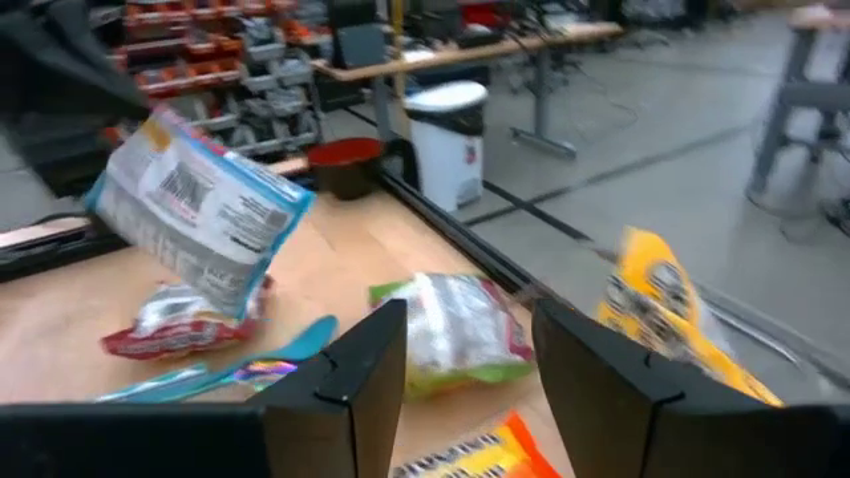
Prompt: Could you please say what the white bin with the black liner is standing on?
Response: On the grey floor

Prompt: Estimate the distance between the camera and the red packet @ (174, 329). Give it in centimetres. Round it. Number only.
Response: 36

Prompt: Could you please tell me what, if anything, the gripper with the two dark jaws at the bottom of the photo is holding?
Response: Its jaws are open and it does not appear to be holding anything.

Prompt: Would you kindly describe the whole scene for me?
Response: Several colourful packets are scattered on and around a light wooden work surface in an indoor workspace. A dark arm or tool reaches in at the upper left, by a raised blue-and-white packet. In the background there are shelves of red and grey bins, another table, a white bin and a grey floor.

